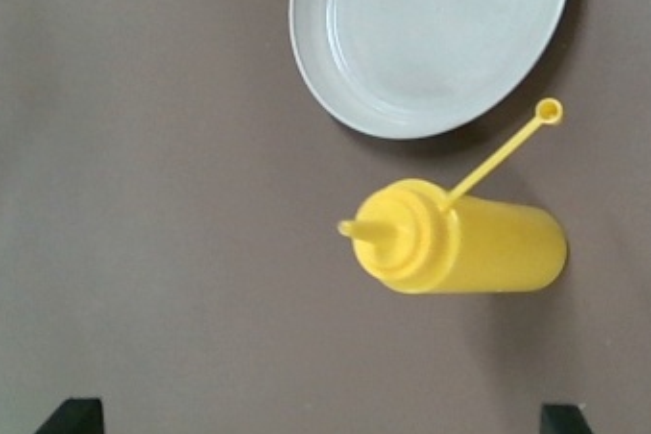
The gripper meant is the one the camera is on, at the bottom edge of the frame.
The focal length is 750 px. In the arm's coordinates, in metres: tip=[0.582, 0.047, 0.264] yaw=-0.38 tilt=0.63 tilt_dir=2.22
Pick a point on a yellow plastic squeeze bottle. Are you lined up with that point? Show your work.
Yellow plastic squeeze bottle: at (421, 237)
Where the gripper would land if lowered straight down: (626, 343)
Offset right in the picture: about -0.042 m
Offset up in the picture: about 0.049 m
Picture right, in the arm's axes = (cos(yaw), sin(yaw)) = (cos(-0.38), sin(-0.38)) = (0.929, -0.371)
Picture up, in the arm's axes = (-sin(yaw), cos(yaw)) = (0.371, 0.929)
Move = offset right * picture right + offset up * picture up = -0.042 * (0.929, -0.371) + 0.049 * (0.371, 0.929) = (-0.021, 0.061) m
Target = tip + move = (0.582, 0.047) + (-0.021, 0.061) = (0.561, 0.108) m
Length of the move = sqrt((-0.021)^2 + 0.061^2) = 0.065 m
Lined up (within 0.02 m)? 0.065 >= 0.02, so no
